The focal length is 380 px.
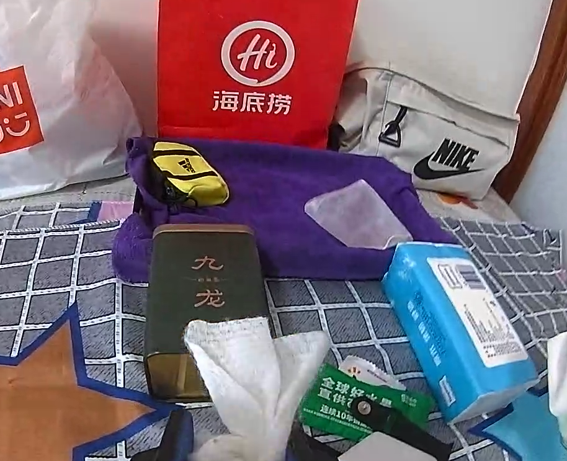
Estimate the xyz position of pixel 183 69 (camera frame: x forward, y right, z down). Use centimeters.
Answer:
(41.1, -10.7, -19.5)

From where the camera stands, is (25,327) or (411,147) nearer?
(25,327)

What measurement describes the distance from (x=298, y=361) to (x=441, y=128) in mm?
512

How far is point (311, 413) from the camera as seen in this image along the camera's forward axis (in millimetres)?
240

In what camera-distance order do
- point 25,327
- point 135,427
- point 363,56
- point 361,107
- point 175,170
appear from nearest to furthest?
point 135,427
point 25,327
point 175,170
point 361,107
point 363,56

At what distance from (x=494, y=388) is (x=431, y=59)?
1.864ft

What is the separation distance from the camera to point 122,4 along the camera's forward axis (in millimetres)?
422

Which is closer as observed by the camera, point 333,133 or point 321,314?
point 321,314

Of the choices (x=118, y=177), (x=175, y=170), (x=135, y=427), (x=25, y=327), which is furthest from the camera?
(x=118, y=177)

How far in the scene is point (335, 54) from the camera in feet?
1.450

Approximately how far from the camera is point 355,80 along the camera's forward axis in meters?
0.519

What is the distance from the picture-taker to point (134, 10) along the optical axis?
43.2 cm

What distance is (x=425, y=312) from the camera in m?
0.299

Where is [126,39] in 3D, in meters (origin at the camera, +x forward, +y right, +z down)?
(0.450, -0.199, -0.278)

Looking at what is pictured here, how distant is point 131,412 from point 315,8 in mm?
450

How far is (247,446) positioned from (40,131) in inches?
14.21

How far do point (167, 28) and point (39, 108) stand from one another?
0.544ft

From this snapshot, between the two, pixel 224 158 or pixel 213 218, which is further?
pixel 224 158

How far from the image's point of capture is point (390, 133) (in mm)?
527

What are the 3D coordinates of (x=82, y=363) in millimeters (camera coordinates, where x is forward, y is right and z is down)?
(235, -145, 91)

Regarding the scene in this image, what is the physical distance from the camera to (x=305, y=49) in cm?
42.9

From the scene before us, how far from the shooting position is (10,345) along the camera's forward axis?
228 millimetres

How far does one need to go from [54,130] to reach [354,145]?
0.407 metres
